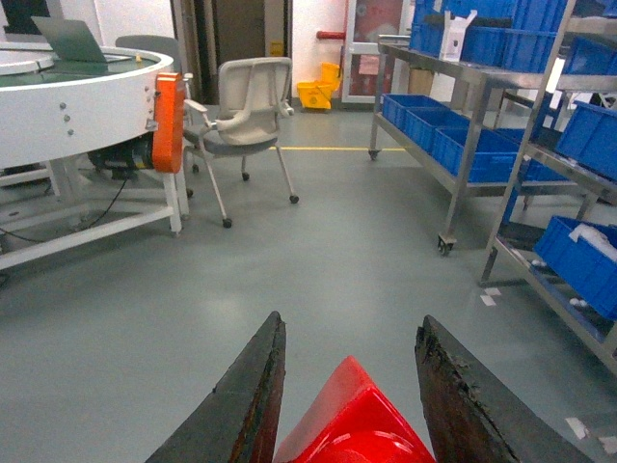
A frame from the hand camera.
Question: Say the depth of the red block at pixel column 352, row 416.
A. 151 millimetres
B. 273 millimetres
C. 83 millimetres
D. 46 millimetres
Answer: C

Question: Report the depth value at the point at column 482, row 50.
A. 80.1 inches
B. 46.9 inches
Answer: A

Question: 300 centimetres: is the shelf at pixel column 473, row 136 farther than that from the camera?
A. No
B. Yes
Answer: A

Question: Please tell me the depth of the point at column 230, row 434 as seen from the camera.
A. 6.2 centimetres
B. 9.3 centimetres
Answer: A

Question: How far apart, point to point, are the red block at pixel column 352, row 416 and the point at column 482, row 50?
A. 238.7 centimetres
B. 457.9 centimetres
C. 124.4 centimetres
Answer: A

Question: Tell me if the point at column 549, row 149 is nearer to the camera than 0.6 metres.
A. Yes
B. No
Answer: B

